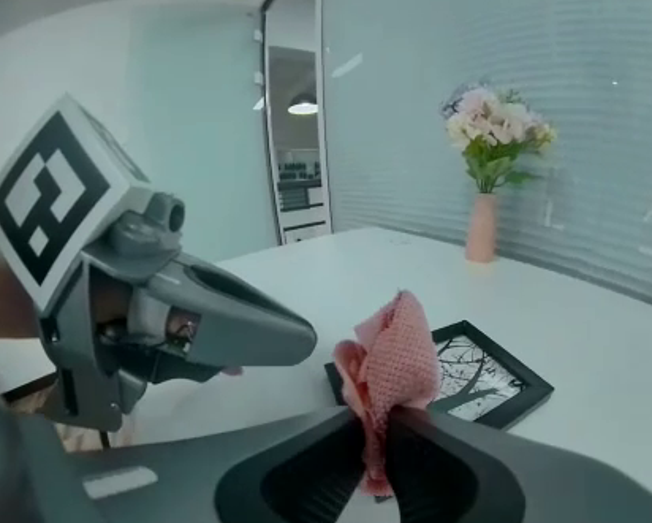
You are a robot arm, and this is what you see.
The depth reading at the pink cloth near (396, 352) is 9.9cm.
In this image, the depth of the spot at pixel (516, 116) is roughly 23.4cm.
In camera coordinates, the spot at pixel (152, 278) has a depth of 10.6cm.
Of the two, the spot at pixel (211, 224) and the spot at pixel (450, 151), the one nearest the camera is the spot at pixel (450, 151).
